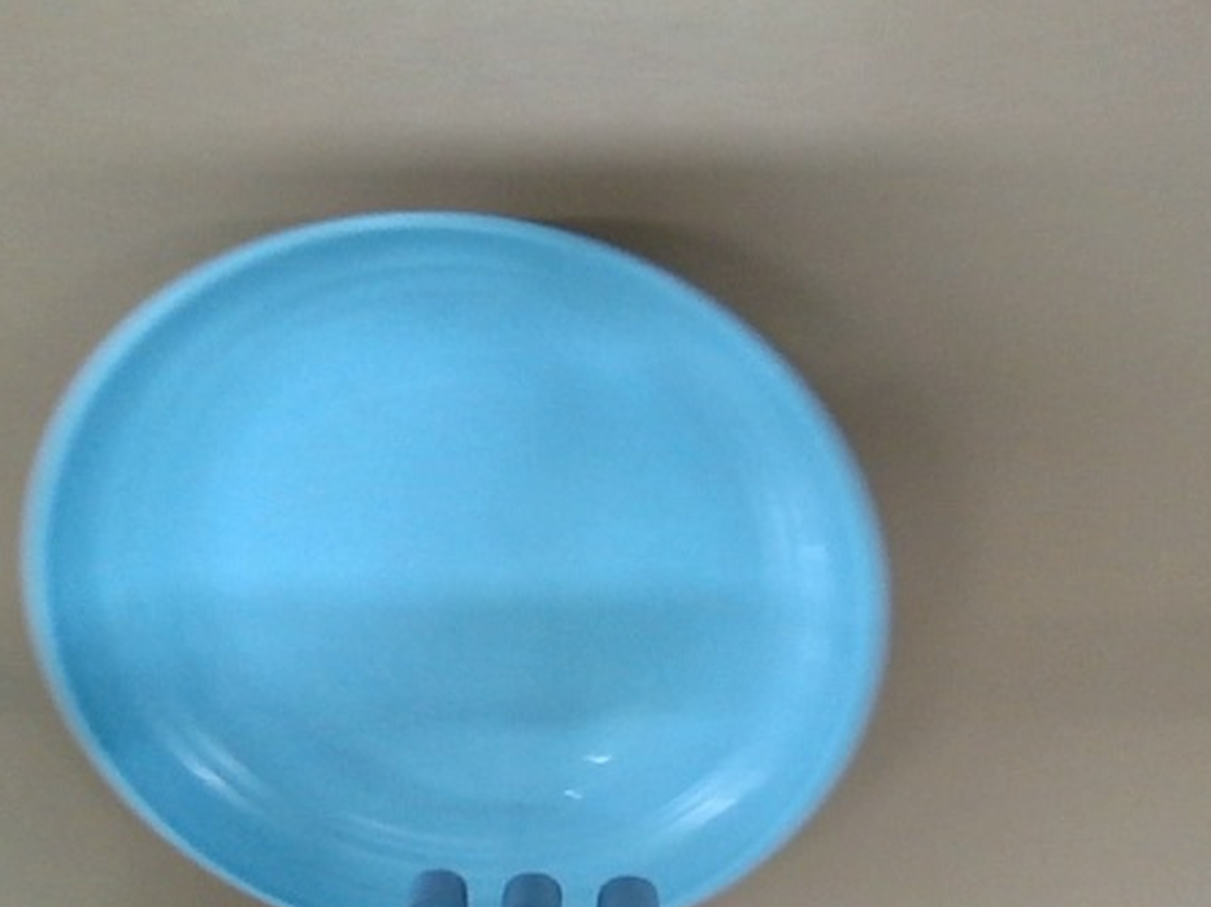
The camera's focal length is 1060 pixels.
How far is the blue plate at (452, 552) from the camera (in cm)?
23.9
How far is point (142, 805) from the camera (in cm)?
26.7
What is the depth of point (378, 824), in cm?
29.1
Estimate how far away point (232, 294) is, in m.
0.218
